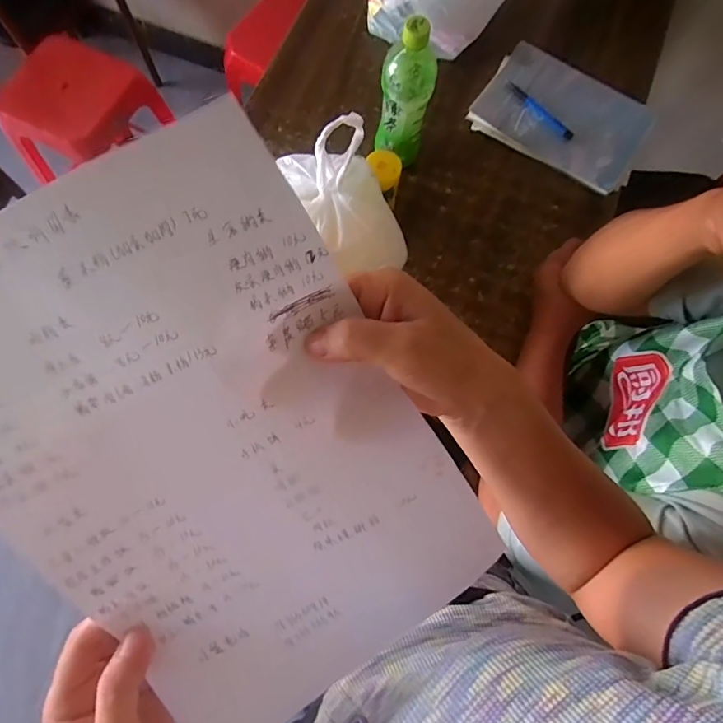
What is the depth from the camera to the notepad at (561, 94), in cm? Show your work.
Opposite edges: (490, 80), (636, 153)
Real span across the view ≈ 25.9 cm
Span in pixels = √((636 - 490)² + (153 - 80)²) = 163 px
Focal length ≈ 480 px
Distance = focal length · real span / span in pixels = 480 · 25.9 / 163 = 76.3 cm
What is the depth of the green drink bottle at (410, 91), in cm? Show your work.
Opposite edges: (420, 15), (393, 153)
Real span across the view ≈ 18.6 cm
Span in pixels = √((420 - 393)² + (153 - 15)²) = 141 px
Distance = focal length · real span / span in pixels = 480 · 18.6 / 141 = 63.3 cm
